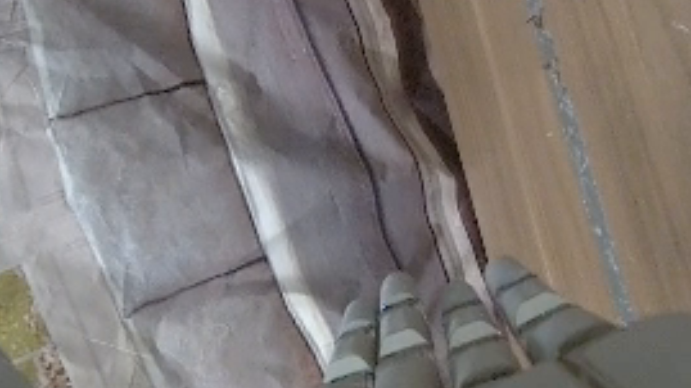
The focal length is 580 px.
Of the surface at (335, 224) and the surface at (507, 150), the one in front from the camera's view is the surface at (507, 150).
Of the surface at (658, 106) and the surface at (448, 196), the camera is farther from the surface at (448, 196).
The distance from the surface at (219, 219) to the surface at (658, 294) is forty centimetres.
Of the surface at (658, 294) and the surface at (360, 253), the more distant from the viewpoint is the surface at (360, 253).
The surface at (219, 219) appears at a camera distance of fifty-five centimetres.
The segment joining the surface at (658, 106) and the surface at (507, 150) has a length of nineteen centimetres.
